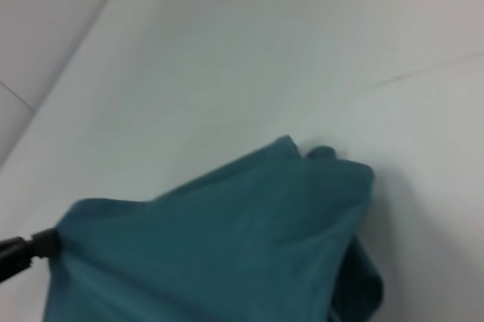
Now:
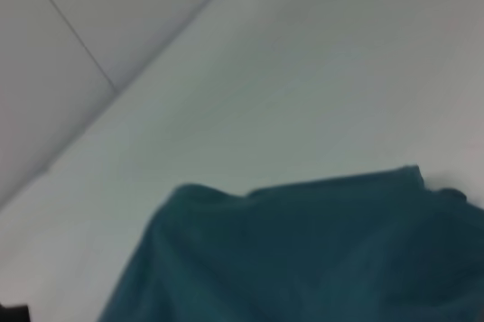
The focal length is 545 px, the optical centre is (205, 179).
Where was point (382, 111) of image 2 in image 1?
[265, 85]
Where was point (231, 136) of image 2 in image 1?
[143, 134]
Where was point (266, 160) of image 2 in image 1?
[175, 150]
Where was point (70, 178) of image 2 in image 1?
[4, 205]
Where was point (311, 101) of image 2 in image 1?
[207, 87]
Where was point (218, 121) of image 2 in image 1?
[130, 121]
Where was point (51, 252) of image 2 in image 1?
out of view
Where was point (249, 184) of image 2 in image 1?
[163, 176]
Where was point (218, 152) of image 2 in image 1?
[133, 152]
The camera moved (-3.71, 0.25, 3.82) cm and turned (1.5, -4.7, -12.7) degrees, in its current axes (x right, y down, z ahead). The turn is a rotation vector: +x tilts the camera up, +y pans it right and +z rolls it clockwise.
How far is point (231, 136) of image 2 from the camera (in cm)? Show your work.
Match in image 1: (143, 134)
Lens distortion: small
With the camera's turn undone = (143, 134) rotated by (-1.5, 4.7, 12.7) degrees = (197, 141)
Shift in x = 197 - 231 = -34 px
Pixels from centre = 197 - 205 = -8 px
Depth = (focal length × move right - pixels from centre × move ahead) / shift = (545 × (-3.71) - (-8) × 3.82) / (-34) = (-2021.95 - (-30.56)) / (-34) = -1991.39 / (-34) = 58.6 cm
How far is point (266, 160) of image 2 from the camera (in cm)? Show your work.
Match in image 1: (175, 150)
Lens distortion: small
With the camera's turn undone = (175, 150) rotated by (-1.5, 4.7, 12.7) degrees = (225, 163)
Shift in x = 225 - 266 = -41 px
Pixels from centre = 225 - 205 = 20 px
Depth = (focal length × move right - pixels from centre × move ahead) / shift = (545 × (-3.71) - 20 × 3.82) / (-41) = (-2021.95 - 76.4) / (-41) = -2098.35 / (-41) = 51.2 cm
